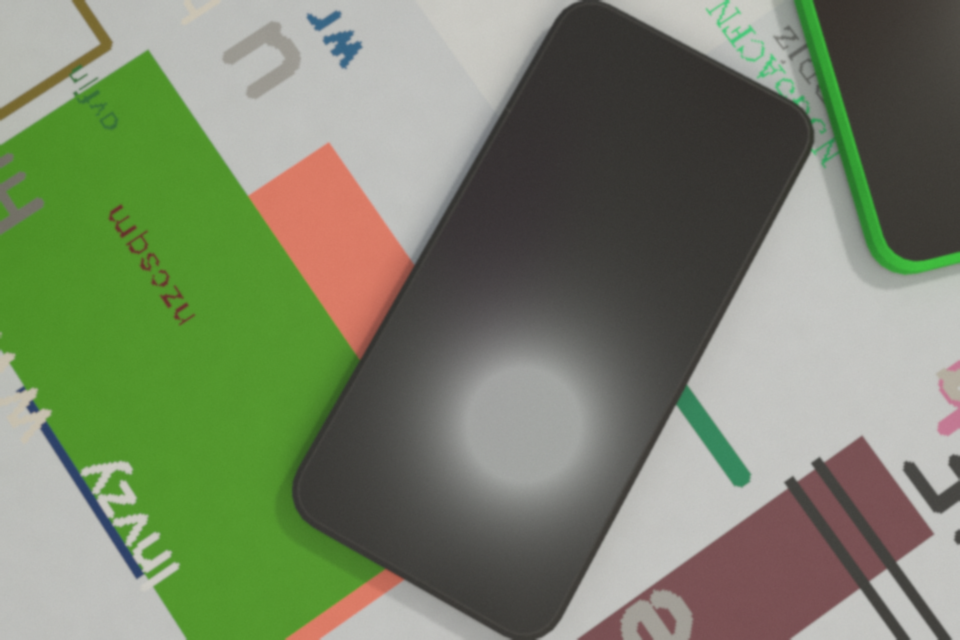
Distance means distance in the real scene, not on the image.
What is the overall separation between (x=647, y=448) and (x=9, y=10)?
190mm

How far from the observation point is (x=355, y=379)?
28.2 cm

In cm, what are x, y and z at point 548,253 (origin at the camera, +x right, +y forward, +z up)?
(1.6, 28.6, 1.6)

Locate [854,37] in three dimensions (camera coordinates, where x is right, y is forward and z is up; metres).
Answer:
(0.090, 0.293, 0.068)

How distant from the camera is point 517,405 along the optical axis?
0.281m

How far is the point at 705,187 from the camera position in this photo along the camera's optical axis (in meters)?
0.288

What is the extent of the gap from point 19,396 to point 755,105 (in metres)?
0.189

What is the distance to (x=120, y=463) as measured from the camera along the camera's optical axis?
288mm

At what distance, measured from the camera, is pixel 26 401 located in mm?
290

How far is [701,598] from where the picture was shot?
28.4 cm

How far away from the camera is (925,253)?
0.286 metres

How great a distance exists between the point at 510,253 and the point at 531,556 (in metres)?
0.070

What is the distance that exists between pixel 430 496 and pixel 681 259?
8.0cm

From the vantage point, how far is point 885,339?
0.292 m

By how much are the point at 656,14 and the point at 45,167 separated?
0.508ft

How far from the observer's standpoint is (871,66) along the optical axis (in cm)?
29.2

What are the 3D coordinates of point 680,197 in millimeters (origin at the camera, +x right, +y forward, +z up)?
(47, 288, 29)

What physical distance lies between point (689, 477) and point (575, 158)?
8.0cm
